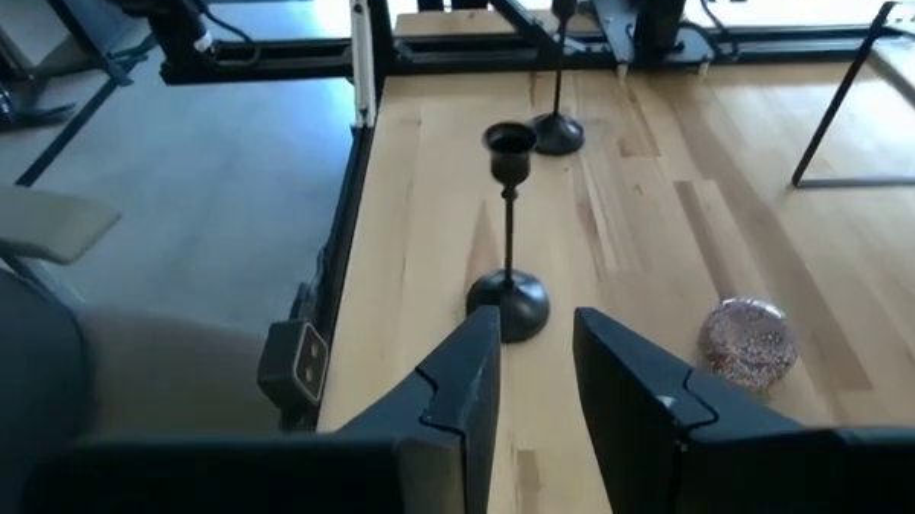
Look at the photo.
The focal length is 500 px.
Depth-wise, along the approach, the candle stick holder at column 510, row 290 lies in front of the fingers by 25.3 cm.
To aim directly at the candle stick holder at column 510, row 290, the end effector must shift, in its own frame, down.
